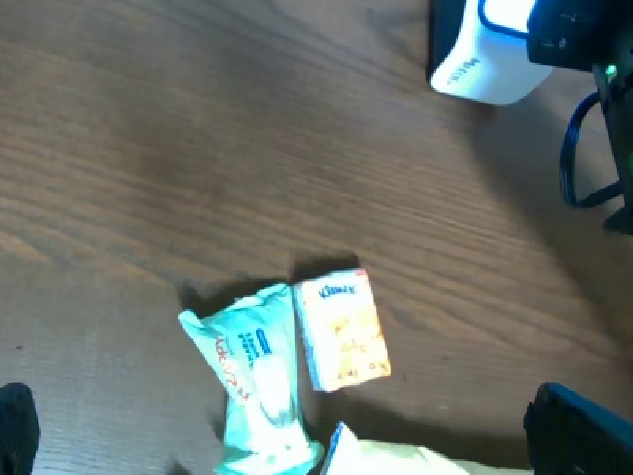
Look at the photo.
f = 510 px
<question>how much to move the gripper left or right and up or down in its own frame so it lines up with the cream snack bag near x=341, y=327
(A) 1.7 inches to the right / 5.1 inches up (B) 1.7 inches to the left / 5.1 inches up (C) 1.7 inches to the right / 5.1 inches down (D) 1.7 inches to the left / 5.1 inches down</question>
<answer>C</answer>
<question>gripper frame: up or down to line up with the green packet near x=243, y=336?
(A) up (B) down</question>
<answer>B</answer>
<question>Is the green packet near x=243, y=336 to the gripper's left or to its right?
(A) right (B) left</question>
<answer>B</answer>
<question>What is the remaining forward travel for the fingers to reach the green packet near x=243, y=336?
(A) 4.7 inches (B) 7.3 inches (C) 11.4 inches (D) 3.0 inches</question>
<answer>B</answer>
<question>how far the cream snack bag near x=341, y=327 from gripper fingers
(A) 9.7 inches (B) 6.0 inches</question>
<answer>A</answer>
